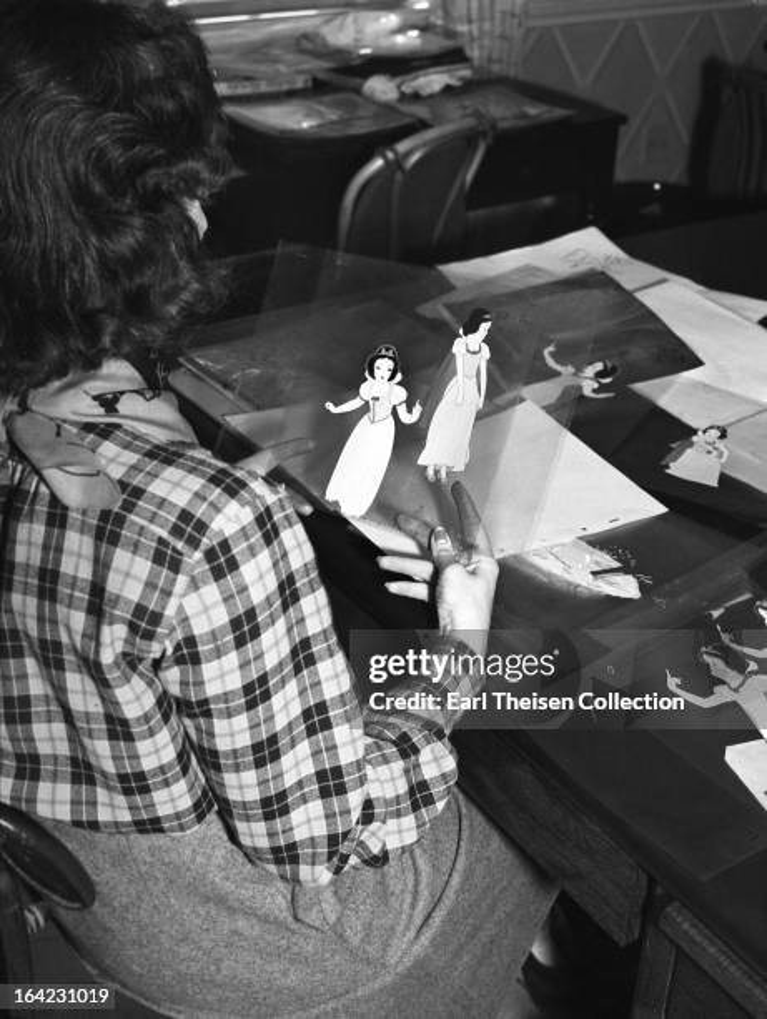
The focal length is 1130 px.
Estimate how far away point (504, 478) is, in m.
1.02
